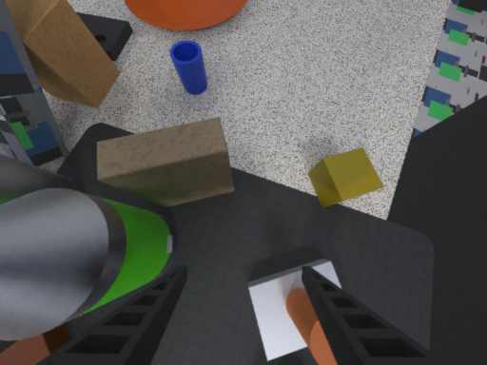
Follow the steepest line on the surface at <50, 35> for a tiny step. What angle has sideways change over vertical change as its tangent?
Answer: 0 degrees
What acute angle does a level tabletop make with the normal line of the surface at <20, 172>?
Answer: 1 degree
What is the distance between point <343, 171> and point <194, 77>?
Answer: 195 millimetres
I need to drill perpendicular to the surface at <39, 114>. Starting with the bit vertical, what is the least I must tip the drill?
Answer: 90 degrees
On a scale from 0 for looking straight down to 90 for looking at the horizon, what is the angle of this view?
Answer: 17 degrees
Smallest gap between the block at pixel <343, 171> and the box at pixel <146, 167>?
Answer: 87 millimetres
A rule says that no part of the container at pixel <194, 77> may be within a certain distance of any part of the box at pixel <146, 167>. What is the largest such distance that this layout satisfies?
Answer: 115 millimetres
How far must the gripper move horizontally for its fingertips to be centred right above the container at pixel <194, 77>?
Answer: 227 millimetres
